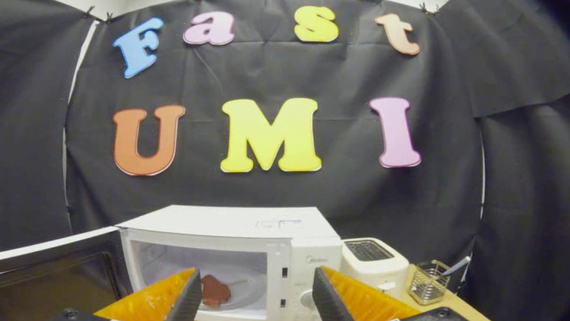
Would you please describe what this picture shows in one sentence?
A gripper with orange fingers faces an open white microwave with a reddish-brown item inside, beside a white appliance and a small wire basket, in front of a black curtain with colourful letters.
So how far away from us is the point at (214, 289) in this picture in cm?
43.9 centimetres
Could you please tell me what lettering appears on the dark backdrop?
The colourful letters on the backdrop spell "Fast UMI".
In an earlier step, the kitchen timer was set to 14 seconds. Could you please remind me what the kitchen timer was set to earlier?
14 seconds
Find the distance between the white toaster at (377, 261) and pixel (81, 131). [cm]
110.2 centimetres
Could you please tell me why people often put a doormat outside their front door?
People use a doormat so they can wipe dirt and moisture off their shoes before going inside.
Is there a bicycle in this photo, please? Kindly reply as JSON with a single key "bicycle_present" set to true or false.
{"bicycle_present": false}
